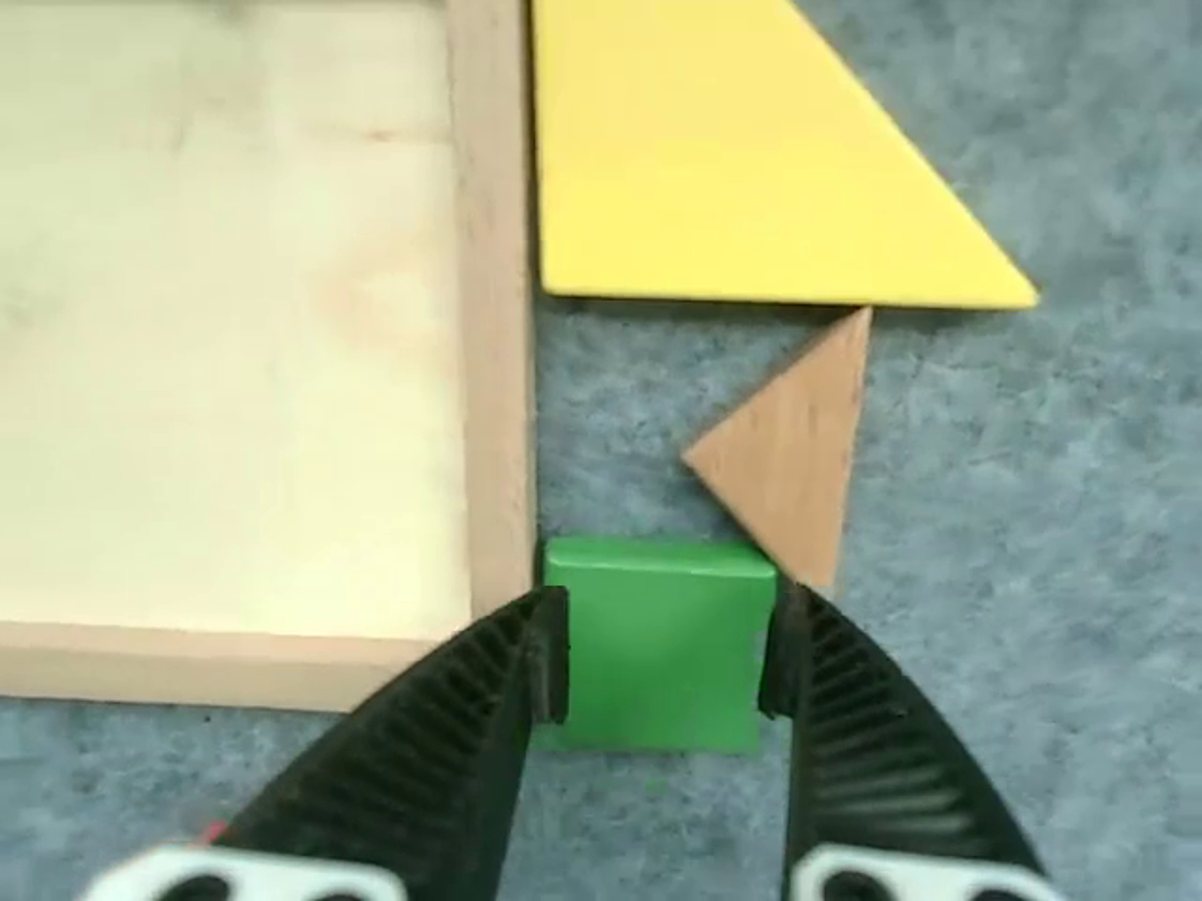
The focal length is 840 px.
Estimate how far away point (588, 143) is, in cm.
11.3
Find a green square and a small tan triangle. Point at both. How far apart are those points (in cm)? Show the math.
Green square: pixel (665, 614), depth ≈ 13.1 cm
Small tan triangle: pixel (774, 460), depth ≈ 12.4 cm
Difference in the image plane ≈ 2.9 cm
Depth difference = 13.1 − 12.4 = 0.7 cm
Total distance = √(difference in the image plane² + depth difference²) = √(2.9² + 0.7²) = 3.0 cm
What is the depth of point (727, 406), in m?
0.132
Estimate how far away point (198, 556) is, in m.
0.140
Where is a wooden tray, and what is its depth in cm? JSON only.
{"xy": [265, 291], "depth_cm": 12.7}
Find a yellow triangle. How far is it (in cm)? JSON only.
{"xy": [720, 164], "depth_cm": 11.3}
